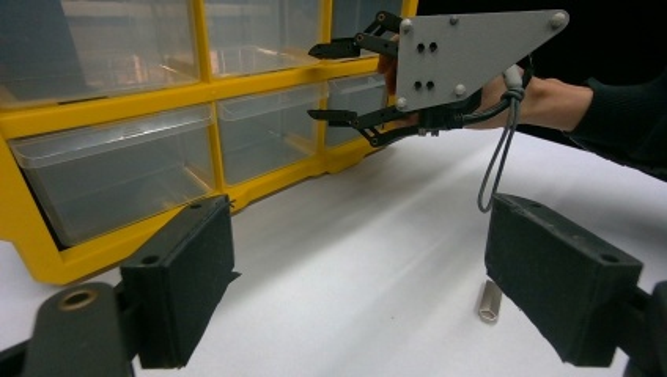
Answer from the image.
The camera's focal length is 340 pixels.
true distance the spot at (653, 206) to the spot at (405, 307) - 358 millimetres.
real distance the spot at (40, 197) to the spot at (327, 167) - 248 millimetres.
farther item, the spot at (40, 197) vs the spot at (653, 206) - The spot at (653, 206).
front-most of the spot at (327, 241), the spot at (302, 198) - The spot at (327, 241).
